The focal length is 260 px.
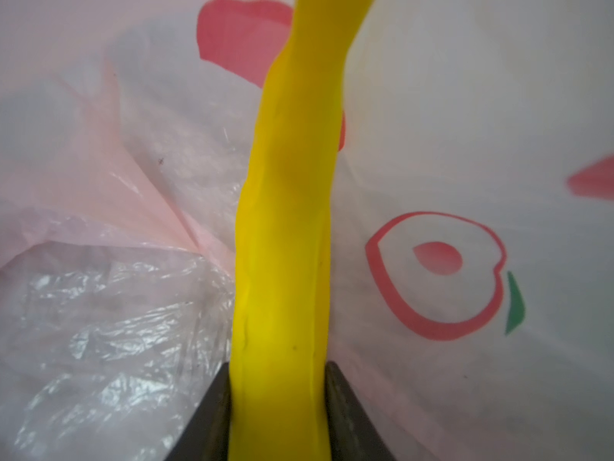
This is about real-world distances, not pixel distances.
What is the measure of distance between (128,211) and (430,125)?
15.1cm

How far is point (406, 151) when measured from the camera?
0.438 feet

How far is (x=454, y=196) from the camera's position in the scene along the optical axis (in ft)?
0.430

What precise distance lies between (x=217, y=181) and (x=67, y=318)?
0.252 ft

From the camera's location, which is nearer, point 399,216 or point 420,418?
point 420,418

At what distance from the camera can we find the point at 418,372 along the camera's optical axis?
0.352 ft

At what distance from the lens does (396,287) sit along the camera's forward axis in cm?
11.5

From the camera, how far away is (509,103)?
152 mm

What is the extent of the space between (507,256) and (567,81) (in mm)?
112

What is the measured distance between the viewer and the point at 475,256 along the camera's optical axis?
0.408 feet

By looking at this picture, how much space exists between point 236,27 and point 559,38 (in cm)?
19.2

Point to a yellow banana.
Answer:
[287,239]

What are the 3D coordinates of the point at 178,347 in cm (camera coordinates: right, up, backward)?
(-5.0, -4.2, -9.4)

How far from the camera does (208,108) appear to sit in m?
0.122

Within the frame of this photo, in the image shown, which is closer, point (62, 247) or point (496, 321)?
point (62, 247)

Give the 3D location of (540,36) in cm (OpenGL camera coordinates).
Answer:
(13.7, 10.8, -16.9)

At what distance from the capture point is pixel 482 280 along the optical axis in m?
0.122

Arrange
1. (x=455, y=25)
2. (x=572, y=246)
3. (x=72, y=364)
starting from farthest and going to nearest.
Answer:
(x=455, y=25)
(x=572, y=246)
(x=72, y=364)
